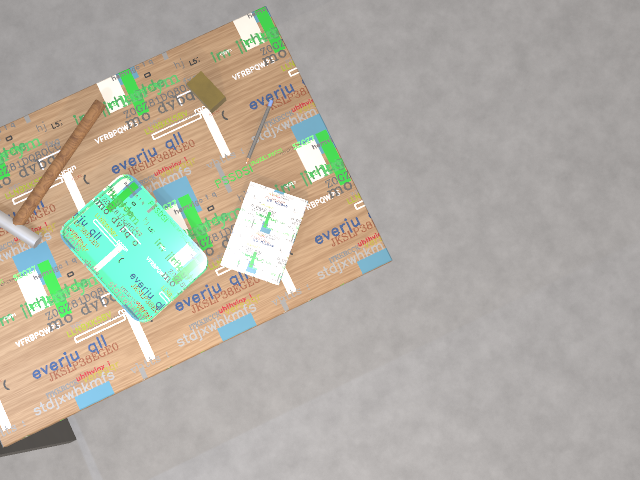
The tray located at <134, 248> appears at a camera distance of 6.8 feet.
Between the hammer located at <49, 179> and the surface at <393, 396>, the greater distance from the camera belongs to the surface at <393, 396>.
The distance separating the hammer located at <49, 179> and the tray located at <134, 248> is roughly 0.7 feet.
